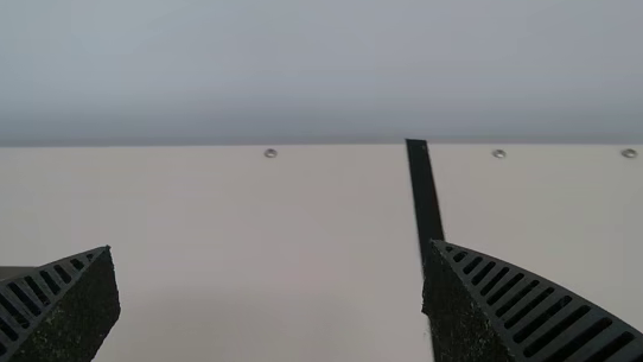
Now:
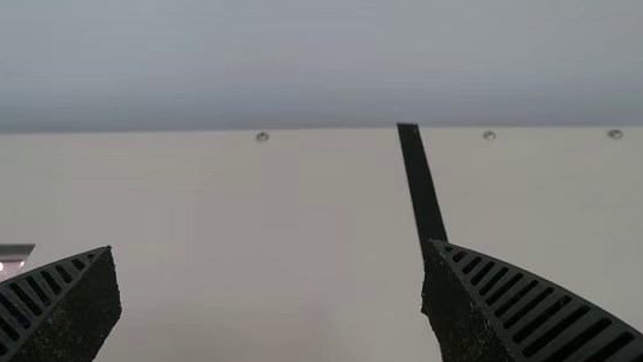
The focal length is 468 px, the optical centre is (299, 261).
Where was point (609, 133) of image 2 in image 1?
[622, 152]
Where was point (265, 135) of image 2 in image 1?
[273, 152]
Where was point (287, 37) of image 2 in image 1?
[296, 54]
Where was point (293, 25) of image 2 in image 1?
[302, 43]
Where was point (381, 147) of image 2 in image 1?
[388, 167]
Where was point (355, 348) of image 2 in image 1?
out of view
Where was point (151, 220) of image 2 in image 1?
[160, 243]
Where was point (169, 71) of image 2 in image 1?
[179, 87]
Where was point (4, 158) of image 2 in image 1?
[20, 175]
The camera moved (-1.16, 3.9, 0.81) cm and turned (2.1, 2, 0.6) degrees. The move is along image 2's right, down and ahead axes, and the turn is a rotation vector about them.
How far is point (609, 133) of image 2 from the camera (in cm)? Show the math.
In image 1: (622, 152)
Lens distortion: small
With the camera's turn undone = (622, 152) rotated by (-2.1, -2, -0.6) degrees = (595, 169)
Parallax in y = 169 − 133 = 36 px
Pixels from centre = 169 − 261 = -92 px
Depth = (focal length × move down − pixels from centre × move ahead) / parallax = (468 × 3.9 − (-92) × 0.81) / 36 = (1825.2 − (-74.52)) / 36 = 1899.72 / 36 = 52.8 cm
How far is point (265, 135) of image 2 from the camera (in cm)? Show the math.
In image 1: (273, 152)
Lens distortion: small
With the camera's turn undone = (273, 152) rotated by (-2.1, -2, -0.6) degrees = (256, 170)
Parallax in y = 170 − 135 = 35 px
Pixels from centre = 170 − 261 = -91 px
Depth = (focal length × move down − pixels from centre × move ahead) / parallax = (468 × 3.9 − (-91) × 0.81) / 35 = (1825.2 − (-73.71)) / 35 = 1898.91 / 35 = 54.3 cm
